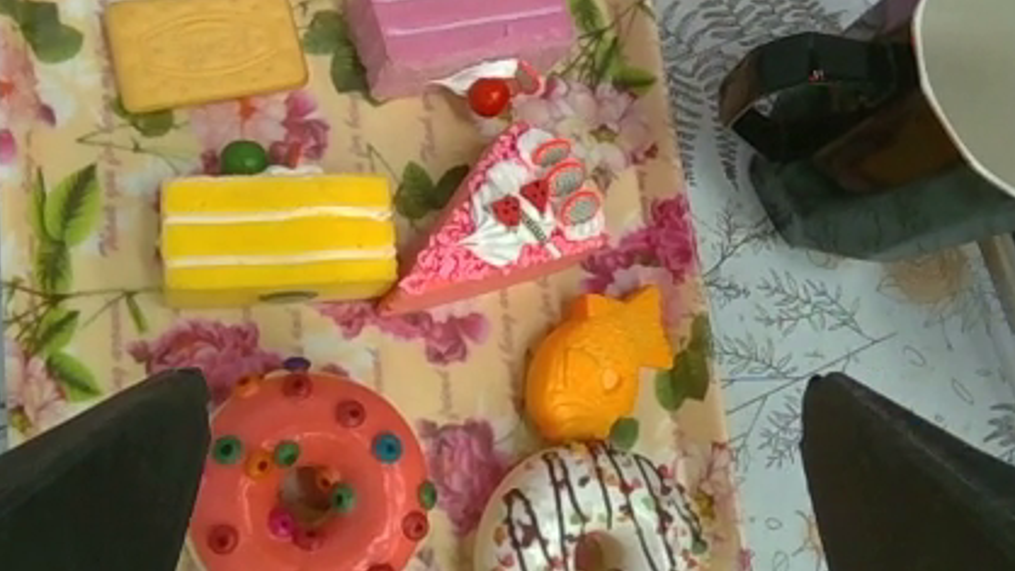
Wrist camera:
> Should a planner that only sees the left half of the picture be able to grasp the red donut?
yes
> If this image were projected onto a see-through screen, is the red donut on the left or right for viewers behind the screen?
right
